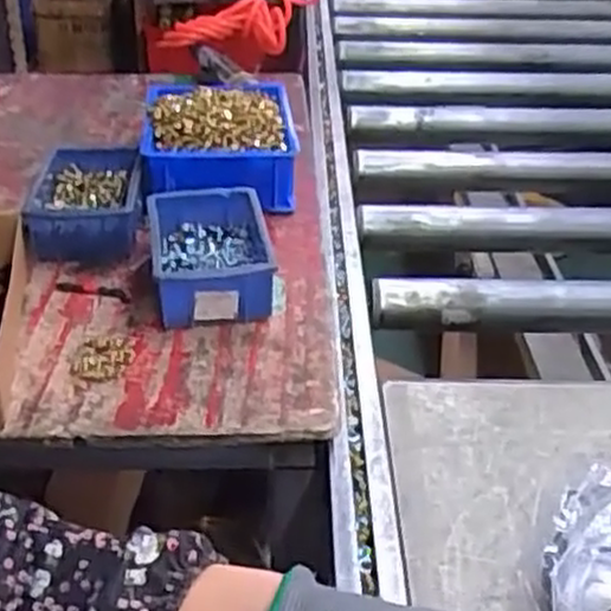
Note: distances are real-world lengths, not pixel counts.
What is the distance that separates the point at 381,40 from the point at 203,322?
1.000 m

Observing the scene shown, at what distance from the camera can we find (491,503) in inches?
22.16

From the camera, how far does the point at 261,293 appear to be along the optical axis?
663mm

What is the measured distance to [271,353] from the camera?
646 millimetres

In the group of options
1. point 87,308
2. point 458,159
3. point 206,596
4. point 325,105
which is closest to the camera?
point 206,596

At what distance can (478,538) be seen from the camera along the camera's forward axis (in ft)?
1.764

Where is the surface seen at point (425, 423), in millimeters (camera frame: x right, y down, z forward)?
(87, 85, 629)

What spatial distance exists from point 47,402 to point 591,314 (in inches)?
19.72

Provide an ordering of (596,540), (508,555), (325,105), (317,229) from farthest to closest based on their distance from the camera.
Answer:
(325,105) > (317,229) > (508,555) > (596,540)

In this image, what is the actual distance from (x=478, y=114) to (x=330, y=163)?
1.030 ft

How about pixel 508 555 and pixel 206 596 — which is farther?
pixel 508 555

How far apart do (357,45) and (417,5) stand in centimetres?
30.6

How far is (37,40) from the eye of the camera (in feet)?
8.499

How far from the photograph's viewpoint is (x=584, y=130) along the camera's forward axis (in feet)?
3.885

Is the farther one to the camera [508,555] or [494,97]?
[494,97]

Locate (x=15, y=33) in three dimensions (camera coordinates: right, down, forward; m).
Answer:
(-0.826, -0.776, 2.419)

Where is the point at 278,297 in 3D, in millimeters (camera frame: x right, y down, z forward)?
(-22, -6, 705)

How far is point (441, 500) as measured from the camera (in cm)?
56.5

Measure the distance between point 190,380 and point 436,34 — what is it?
1.153 m

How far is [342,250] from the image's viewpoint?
834mm

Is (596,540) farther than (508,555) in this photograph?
No

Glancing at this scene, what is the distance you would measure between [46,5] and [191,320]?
1.996 meters

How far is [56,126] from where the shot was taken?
3.305 feet
